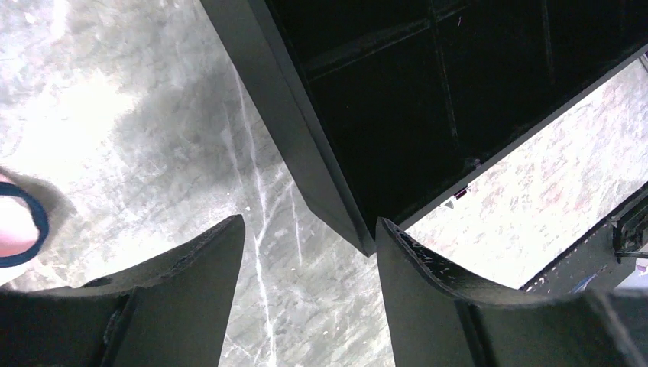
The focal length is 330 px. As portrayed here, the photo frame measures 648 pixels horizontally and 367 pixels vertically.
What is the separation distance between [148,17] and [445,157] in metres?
0.17

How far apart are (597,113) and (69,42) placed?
455 millimetres

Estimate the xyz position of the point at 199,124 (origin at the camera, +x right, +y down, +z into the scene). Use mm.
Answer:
(-70, -34, 184)

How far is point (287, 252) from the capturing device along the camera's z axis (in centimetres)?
23.0

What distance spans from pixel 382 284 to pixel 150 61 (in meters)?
0.16

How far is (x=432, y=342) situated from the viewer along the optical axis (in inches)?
2.84

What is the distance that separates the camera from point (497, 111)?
0.668 feet

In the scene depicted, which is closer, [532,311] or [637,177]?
[532,311]

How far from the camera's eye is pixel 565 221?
0.37 metres

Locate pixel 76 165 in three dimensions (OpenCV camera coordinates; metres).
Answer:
(-0.125, -0.010, 0.165)

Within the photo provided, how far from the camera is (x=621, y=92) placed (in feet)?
1.17

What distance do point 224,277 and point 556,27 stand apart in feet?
0.82

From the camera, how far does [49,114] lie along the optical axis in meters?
0.15

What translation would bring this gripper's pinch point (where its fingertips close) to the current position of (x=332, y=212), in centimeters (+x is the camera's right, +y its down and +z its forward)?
(1.1, -0.4, 2.3)

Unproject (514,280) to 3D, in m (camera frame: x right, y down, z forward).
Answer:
(0.210, 0.105, 0.360)

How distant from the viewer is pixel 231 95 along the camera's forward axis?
0.19 metres

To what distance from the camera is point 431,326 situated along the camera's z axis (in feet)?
0.24

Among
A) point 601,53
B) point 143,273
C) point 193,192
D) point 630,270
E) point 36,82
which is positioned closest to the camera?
point 143,273

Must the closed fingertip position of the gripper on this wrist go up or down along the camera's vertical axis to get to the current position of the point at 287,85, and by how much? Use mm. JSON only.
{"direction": "up", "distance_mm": 55}

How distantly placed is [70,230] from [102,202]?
21mm

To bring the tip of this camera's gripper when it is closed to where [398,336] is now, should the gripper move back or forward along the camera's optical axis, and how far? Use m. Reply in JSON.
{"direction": "back", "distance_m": 0.045}

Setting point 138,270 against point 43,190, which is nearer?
point 138,270

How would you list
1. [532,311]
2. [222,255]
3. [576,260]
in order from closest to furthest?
[532,311] < [222,255] < [576,260]

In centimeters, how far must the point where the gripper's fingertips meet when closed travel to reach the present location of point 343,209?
1.7

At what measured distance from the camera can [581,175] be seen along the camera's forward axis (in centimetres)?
36.4

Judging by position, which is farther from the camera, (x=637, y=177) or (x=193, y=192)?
(x=637, y=177)

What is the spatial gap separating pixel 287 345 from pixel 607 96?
40.5cm
